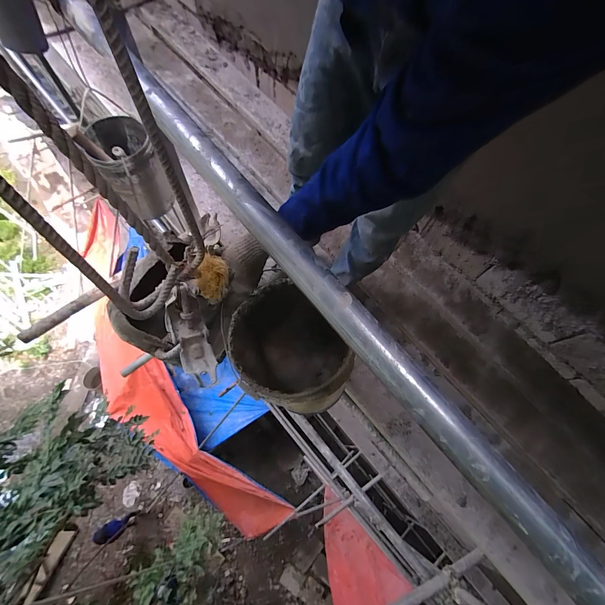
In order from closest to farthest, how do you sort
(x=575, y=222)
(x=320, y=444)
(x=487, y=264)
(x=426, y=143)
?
1. (x=426, y=143)
2. (x=575, y=222)
3. (x=487, y=264)
4. (x=320, y=444)

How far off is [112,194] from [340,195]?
0.251 metres

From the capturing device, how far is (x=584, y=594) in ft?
0.917

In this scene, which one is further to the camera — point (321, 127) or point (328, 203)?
point (321, 127)

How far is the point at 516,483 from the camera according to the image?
0.302 metres

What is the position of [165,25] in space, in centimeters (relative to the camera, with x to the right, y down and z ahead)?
(-78.9, -160.1, 171.0)

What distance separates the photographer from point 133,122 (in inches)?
32.93

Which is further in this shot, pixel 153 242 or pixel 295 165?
pixel 295 165

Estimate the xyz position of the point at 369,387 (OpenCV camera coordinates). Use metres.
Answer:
(0.244, 0.308, 1.073)

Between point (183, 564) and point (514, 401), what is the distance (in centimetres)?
211.3

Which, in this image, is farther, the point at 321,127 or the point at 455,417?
the point at 321,127

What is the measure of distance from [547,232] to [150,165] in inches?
53.51

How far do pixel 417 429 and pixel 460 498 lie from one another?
243 millimetres

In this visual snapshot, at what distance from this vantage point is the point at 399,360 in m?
0.337

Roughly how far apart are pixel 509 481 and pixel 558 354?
1550 mm

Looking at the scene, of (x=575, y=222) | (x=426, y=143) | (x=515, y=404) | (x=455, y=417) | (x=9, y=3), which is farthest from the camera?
(x=515, y=404)

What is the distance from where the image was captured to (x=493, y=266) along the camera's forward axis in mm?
1373

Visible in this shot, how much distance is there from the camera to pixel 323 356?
990 mm

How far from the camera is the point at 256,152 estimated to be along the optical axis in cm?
142.0

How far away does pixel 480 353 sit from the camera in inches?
45.97

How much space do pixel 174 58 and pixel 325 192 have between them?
6.108 ft

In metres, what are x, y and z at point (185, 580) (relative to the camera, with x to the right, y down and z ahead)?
(-0.697, 1.649, 1.754)

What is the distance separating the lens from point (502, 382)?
116.6 cm
